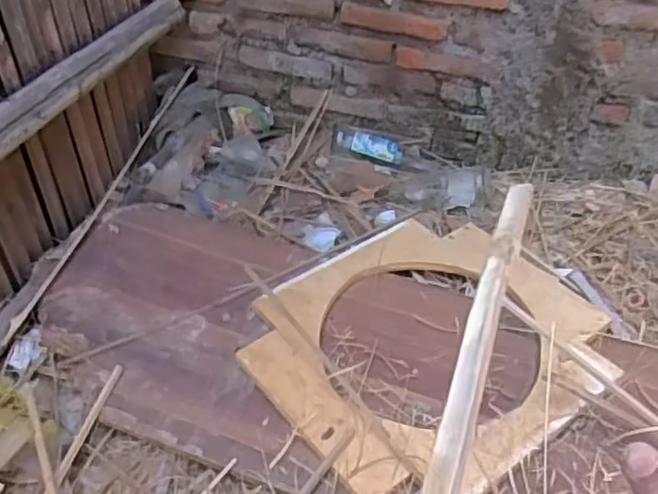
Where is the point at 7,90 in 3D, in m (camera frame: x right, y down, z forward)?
(-0.477, -0.231, 1.025)

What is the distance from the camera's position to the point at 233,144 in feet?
4.588

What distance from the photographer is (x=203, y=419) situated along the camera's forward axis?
3.033 feet

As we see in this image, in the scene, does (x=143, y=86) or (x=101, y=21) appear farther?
(x=143, y=86)

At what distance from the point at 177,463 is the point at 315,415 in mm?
199

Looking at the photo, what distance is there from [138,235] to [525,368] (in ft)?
2.233

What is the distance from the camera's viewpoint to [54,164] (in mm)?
1163

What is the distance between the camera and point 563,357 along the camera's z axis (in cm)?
94.0

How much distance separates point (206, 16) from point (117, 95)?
10.49 inches

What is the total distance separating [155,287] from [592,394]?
2.246ft

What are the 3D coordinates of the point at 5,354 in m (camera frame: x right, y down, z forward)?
(-0.496, 0.165, 1.037)

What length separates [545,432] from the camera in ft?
2.770

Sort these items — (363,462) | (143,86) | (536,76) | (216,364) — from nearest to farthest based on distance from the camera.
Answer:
1. (363,462)
2. (216,364)
3. (536,76)
4. (143,86)

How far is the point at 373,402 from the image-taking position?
3.027 feet

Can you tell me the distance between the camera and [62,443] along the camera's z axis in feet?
3.077

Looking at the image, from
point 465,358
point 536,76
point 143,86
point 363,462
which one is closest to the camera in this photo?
point 465,358

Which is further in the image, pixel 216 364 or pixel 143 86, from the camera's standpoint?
pixel 143 86

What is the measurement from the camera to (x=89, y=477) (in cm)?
89.0

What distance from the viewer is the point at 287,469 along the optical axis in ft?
2.792

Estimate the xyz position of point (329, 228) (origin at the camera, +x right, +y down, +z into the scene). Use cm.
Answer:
(0.1, -3.4, 125.8)

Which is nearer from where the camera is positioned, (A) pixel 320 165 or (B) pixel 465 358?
(B) pixel 465 358

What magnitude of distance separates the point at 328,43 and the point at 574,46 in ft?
1.557

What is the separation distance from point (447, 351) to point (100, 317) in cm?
53.7
